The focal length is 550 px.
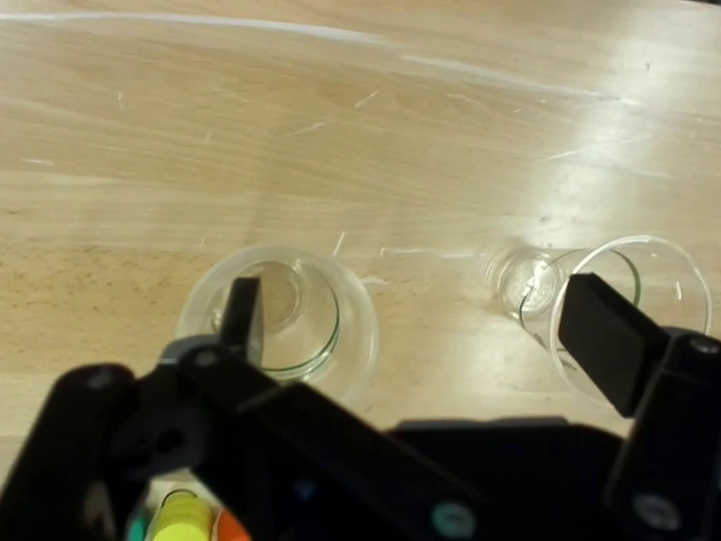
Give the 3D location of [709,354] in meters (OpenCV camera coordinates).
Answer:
(0.072, 0.017, 0.117)

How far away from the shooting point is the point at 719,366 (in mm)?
113

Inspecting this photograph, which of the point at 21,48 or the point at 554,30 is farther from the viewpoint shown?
the point at 554,30

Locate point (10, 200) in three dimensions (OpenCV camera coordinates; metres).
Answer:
(-0.216, -0.043, 0.331)

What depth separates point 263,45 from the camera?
13.68 inches

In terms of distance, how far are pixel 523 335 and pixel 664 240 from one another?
123mm

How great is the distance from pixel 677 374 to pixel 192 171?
305 millimetres

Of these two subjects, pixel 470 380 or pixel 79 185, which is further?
pixel 470 380

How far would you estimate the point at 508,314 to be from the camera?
39.4cm

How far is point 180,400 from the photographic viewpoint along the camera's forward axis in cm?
10.6

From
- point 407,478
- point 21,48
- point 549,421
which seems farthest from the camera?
point 21,48

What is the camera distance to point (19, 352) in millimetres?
341

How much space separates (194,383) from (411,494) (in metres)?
0.05

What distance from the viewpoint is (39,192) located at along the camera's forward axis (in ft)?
1.09

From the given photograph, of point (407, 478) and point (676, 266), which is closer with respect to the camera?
point (407, 478)

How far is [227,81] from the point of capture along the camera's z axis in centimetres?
34.6

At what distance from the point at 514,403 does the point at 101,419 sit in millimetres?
356

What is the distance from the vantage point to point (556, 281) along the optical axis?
0.40m

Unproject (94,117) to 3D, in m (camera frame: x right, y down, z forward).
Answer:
(-0.165, -0.095, 0.334)

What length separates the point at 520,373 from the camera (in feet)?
1.31

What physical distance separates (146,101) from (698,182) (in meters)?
0.38

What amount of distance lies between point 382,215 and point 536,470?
0.959ft

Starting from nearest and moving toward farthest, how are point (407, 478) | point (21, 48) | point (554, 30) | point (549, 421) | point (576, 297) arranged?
point (407, 478), point (549, 421), point (576, 297), point (21, 48), point (554, 30)
